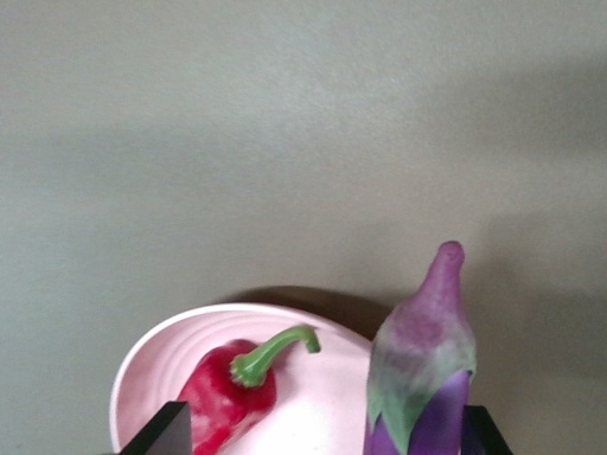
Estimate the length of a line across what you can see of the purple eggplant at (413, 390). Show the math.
Real size ~ 3.3 cm
Opposite edges: (368, 384), (468, 399)
Apparent size = sqrt((468 - 368)**2 + (399 - 384)**2) = 101 px
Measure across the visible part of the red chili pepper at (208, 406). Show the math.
Real size ~ 3.6 cm
Opposite edges: (185, 385), (240, 435)
Apparent size = sqrt((240 - 185)**2 + (435 - 385)**2) = 74 px
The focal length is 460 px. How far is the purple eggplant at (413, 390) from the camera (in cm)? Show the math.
Distance = focal length * real size / apparent size = 460 * 3.3 / 101 = 15.0 cm
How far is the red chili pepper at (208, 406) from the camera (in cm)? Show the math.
Distance = focal length * real size / apparent size = 460 * 3.6 / 74 = 22.4 cm
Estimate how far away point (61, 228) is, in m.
0.253
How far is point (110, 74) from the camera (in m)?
0.214
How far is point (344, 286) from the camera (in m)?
0.214
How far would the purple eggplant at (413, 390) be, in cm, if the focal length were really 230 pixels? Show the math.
Distance = focal length * real size / apparent size = 230 * 3.3 / 101 = 7.5 cm
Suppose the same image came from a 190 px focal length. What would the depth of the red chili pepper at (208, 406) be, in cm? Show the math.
Distance = focal length * real size / apparent size = 190 * 3.6 / 74 = 9.2 cm
